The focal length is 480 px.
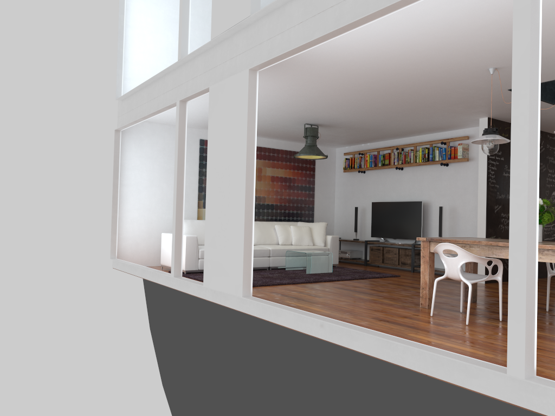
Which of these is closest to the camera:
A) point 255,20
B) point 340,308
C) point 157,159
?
point 255,20

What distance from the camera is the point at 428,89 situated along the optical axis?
19.1 ft

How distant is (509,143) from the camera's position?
7581 mm

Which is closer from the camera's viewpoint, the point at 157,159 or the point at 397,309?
the point at 397,309

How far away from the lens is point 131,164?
816 cm

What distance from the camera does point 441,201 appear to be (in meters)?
8.51

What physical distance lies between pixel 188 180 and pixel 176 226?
3200mm

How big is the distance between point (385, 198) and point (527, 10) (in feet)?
24.2

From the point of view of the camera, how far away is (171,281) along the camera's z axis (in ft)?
19.5

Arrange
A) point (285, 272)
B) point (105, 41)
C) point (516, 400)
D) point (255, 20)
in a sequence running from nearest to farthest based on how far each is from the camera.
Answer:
1. point (516, 400)
2. point (255, 20)
3. point (285, 272)
4. point (105, 41)

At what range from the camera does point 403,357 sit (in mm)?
2965

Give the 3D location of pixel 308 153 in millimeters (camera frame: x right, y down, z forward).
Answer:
(511, -892, 7874)

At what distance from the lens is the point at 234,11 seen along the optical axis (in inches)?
184

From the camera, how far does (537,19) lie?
233cm

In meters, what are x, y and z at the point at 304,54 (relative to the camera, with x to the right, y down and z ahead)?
(0.27, -1.50, 4.71)

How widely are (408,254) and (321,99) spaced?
3661 mm

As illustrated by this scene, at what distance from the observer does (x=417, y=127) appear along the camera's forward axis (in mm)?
8139

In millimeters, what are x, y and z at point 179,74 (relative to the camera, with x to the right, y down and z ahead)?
(-1213, -1656, 5957)

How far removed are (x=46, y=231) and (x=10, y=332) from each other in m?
1.88

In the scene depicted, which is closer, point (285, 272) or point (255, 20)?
point (255, 20)

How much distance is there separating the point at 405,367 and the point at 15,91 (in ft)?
25.7

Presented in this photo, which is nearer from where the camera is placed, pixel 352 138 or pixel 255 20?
pixel 255 20

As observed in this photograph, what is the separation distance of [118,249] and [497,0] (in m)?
6.61
